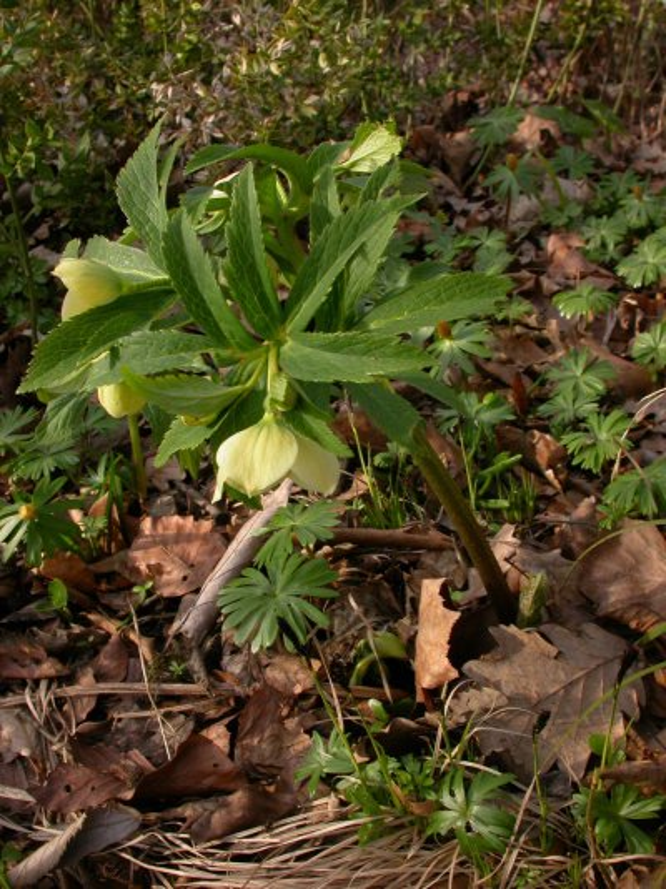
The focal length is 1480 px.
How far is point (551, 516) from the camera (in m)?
0.829
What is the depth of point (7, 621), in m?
0.830
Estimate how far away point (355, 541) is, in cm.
80.9
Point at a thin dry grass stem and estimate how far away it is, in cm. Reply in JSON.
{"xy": [149, 691], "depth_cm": 76.4}
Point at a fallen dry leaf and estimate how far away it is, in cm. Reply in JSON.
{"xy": [551, 695], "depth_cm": 71.0}
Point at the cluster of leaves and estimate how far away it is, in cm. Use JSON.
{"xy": [415, 794], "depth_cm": 68.0}
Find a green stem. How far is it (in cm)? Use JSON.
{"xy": [463, 525], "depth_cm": 69.2}
